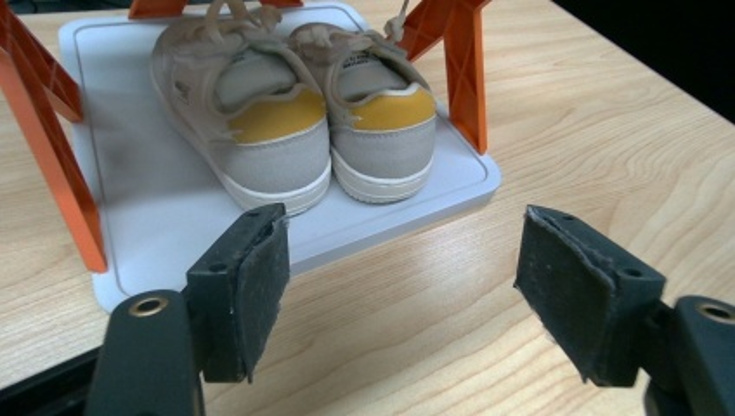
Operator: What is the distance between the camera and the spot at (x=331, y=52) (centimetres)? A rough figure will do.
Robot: 21 cm.
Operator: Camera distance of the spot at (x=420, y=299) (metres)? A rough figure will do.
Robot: 0.20 m.
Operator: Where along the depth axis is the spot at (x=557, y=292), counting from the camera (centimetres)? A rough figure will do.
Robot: 8 cm.
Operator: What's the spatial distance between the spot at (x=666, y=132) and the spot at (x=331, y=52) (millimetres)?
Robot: 327 mm.
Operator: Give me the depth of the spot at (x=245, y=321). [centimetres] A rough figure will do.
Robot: 7 cm.
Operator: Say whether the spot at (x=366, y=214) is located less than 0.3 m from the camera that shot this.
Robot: Yep.
